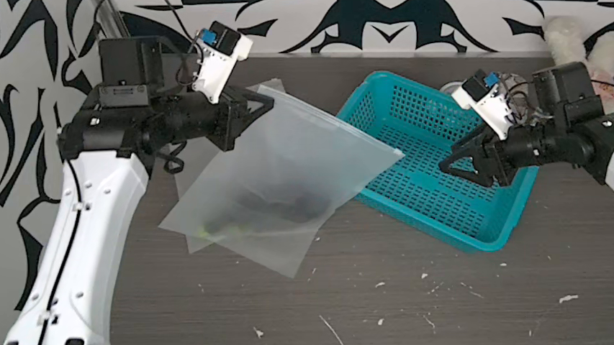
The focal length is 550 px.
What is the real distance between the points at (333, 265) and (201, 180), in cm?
26.5
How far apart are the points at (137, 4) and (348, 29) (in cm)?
44.6
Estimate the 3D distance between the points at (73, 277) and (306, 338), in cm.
48.6
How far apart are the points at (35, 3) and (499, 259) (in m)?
0.897
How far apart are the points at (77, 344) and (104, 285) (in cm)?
5.8
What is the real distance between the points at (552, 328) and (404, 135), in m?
0.428
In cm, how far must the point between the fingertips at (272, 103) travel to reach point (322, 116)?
7.5
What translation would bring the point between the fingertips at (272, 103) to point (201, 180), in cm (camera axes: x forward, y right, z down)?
7.7, -11.9, 11.5
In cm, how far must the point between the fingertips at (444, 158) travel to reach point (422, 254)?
22.6
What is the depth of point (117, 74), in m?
0.573
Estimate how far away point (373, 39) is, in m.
1.232
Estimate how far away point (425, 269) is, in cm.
91.4
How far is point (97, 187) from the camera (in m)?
0.485
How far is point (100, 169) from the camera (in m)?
0.496
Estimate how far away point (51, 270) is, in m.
0.436
